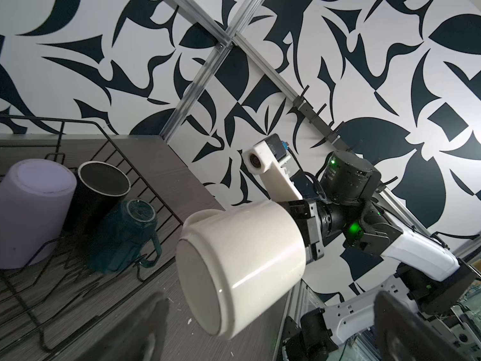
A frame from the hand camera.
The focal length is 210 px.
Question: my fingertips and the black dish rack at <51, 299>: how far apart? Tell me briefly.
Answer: Close to 40.2 cm.

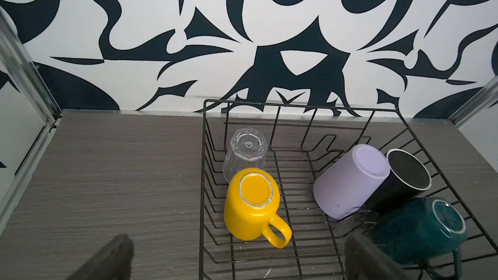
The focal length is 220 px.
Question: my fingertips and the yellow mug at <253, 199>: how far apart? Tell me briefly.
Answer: Close to 22.1 cm.

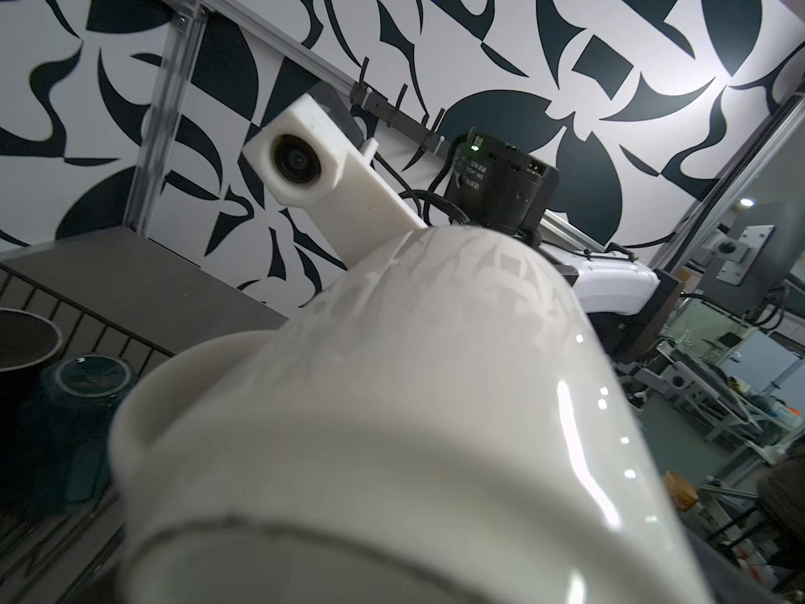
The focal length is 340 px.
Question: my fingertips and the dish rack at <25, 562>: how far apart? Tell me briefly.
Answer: Close to 39.7 cm.

